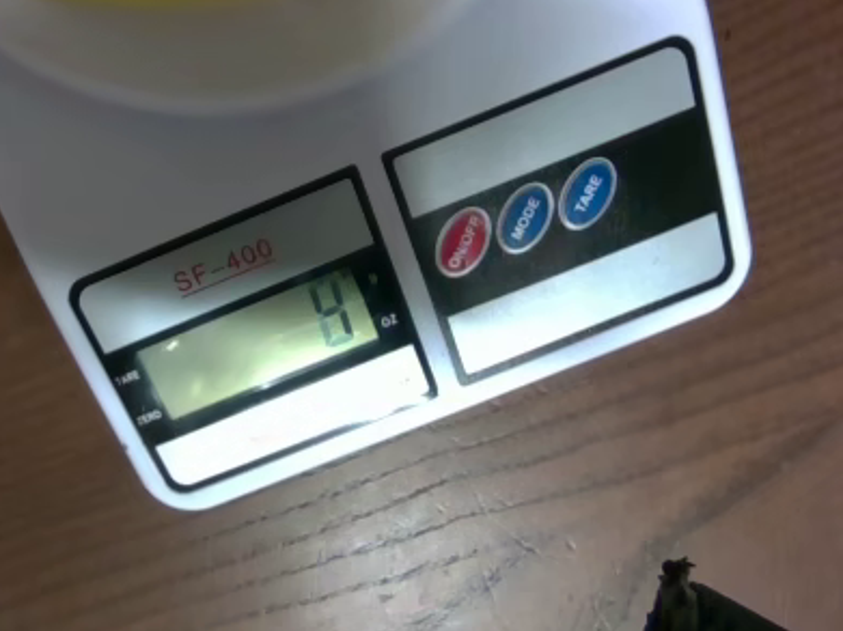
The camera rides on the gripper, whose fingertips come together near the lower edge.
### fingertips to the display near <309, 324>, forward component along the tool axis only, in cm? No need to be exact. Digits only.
8

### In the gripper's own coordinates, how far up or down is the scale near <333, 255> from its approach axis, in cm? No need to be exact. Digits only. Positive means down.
-3

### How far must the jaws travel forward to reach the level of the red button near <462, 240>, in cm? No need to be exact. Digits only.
8

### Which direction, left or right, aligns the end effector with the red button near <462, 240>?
right

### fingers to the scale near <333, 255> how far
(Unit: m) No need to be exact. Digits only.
0.08

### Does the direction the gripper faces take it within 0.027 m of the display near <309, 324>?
yes

